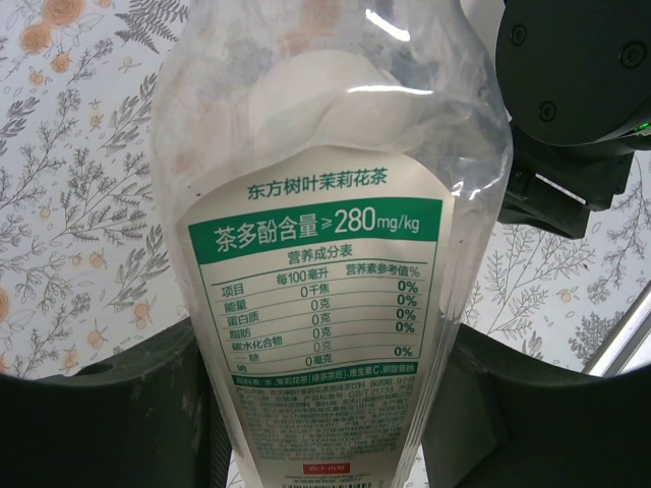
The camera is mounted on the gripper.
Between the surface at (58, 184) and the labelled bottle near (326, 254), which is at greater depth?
The surface at (58, 184)
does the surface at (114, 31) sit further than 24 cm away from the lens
Yes
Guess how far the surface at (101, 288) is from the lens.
35.0 cm
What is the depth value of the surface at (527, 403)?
5.9 cm
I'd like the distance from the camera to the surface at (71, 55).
37.8 cm
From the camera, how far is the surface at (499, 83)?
13.9 cm
